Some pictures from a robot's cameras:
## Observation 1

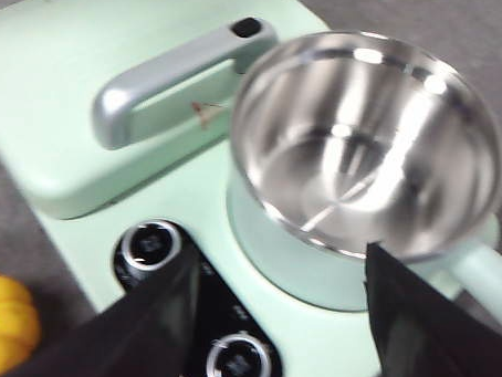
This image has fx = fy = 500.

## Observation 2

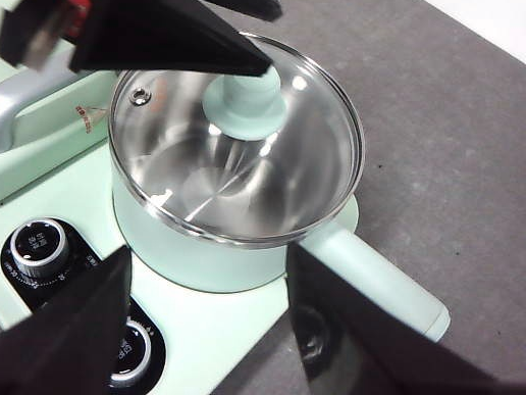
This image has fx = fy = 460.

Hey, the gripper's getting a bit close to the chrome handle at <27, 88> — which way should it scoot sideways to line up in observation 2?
left
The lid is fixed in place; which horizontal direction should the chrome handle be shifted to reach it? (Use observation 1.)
left
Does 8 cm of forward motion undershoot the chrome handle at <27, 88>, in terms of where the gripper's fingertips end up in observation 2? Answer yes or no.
yes
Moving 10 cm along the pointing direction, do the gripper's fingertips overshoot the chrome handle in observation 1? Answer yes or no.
no
